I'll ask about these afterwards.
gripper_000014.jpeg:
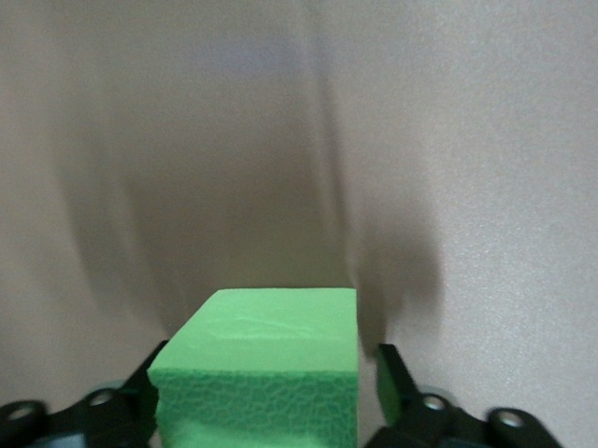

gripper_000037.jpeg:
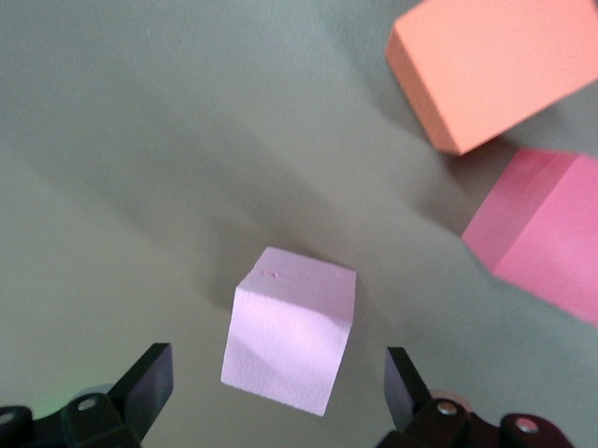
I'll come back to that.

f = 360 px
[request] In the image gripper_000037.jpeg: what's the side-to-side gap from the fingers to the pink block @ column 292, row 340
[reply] 0.5 cm to the right
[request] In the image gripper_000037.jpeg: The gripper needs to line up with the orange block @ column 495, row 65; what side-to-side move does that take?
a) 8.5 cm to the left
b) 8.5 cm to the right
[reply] b) 8.5 cm to the right
